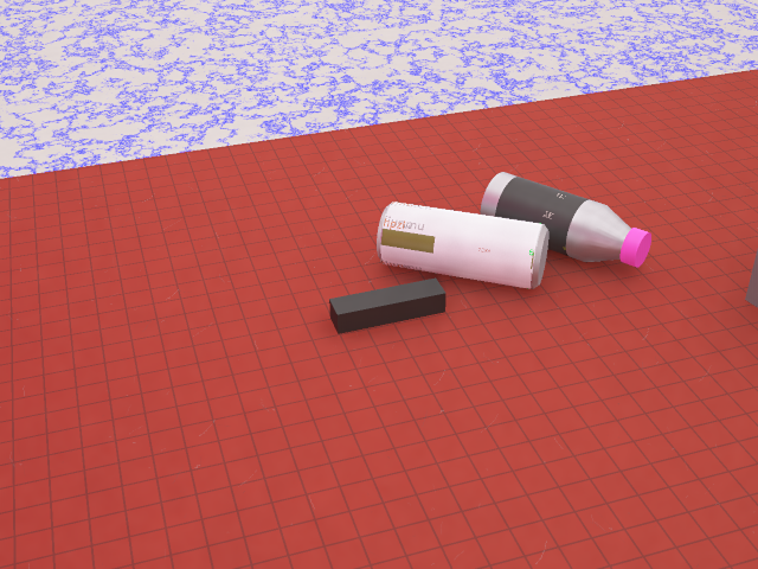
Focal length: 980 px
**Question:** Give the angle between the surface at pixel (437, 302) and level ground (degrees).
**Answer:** roughly 90 degrees

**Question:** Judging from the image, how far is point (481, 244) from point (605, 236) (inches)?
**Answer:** roughly 4.2 inches

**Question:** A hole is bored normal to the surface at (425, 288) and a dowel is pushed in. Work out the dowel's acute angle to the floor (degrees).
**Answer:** roughly 90 degrees

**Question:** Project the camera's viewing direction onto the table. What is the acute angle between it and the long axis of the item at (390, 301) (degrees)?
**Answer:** roughly 72 degrees

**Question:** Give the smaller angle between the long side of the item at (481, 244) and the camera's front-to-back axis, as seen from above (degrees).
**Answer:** roughly 72 degrees

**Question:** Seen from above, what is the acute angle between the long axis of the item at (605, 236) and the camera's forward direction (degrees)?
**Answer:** roughly 52 degrees

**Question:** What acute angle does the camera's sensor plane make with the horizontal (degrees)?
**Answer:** roughly 56 degrees

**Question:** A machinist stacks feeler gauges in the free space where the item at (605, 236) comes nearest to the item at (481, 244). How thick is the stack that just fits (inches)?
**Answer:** roughly 0.4 inches

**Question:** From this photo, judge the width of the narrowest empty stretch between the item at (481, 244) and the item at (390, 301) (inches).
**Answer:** roughly 0.6 inches

